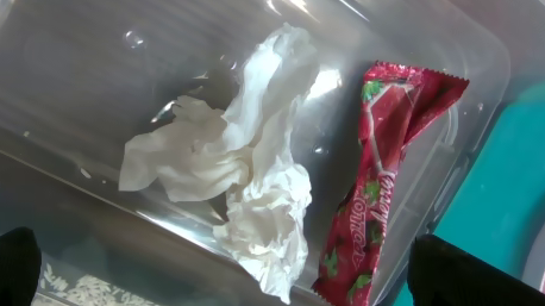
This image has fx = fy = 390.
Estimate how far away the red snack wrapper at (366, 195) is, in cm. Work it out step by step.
Physical size ≈ 13.6 cm
Edge pixels: (323, 298), (421, 68)
Size in pixels = √((421 − 323)² + (298 − 68)²) = 250 px
Depth = focal length × physical size ÷ size in pixels = 390 × 13.6 ÷ 250 = 21.2 cm
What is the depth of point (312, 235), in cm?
24.0
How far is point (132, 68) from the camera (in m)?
0.209
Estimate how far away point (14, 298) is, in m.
0.086
